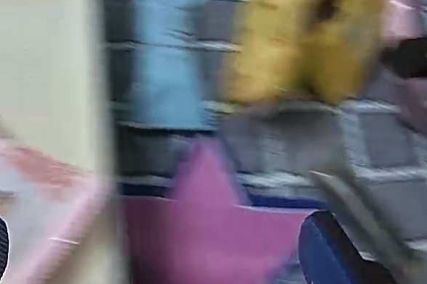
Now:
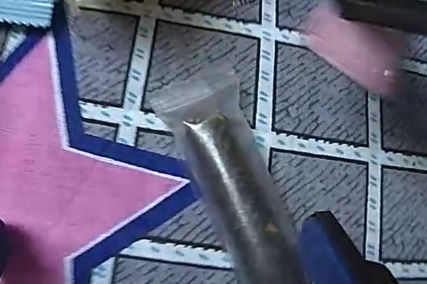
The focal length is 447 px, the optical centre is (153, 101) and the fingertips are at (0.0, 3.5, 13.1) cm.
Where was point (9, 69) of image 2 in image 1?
[189, 161]
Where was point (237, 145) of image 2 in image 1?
[354, 184]
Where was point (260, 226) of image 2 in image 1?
[384, 231]
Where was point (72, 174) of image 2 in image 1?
[252, 224]
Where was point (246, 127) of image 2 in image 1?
[354, 171]
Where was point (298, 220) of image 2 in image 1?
[400, 223]
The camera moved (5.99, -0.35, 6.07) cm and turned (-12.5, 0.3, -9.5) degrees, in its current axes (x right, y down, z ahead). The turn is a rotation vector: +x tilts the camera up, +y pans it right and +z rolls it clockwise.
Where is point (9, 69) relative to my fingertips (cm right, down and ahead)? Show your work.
Match in image 1: (189, 161)
Lens distortion: small
Corrected for the turn = (189, 161) rotated by (12.5, -0.3, 9.5) degrees = (184, 68)
Parallax in x = 184 - 9 = 175 px
Pixels from centre = 184 - 153 = 31 px
Depth = (focal length * move right - pixels from centre * move ahead) / parallax = (447 * 5.99 - 31 * 6.07) / 175 = (2677.53 - 188.17) / 175 = 2489.36 / 175 = 14.2 cm
Right of the camera: about -4.7 cm
Down from the camera: about -1.1 cm
From the fingertips = (right, down, depth) - fingertips = (-4.7, -1.1, 14.2) - (0.0, 3.5, 13.1) = (-4.7, -4.6, 1.1) cm
If I closed now, would that point be between the fingertips? no
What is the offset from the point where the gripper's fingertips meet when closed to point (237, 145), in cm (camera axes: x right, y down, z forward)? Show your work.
Match in image 1: (354, 184)
Lens distortion: too large to triangulate
Estimated depth: about 12.4 cm
Right of the camera = (x - centre x) * depth / focal length = (237 - 153) * 12.4 / 447 = 2.3 cm
Down from the camera = (y - centre y) * depth / focal length = (145 - 101) * 12.4 / 447 = 1.2 cm
From the fingertips = (right, down, depth) - fingertips = (2.3, 1.2, 12.4) - (0.0, 3.5, 13.1) = (2.3, -2.3, -0.7) cm
If I closed now, would that point be between the fingertips? no
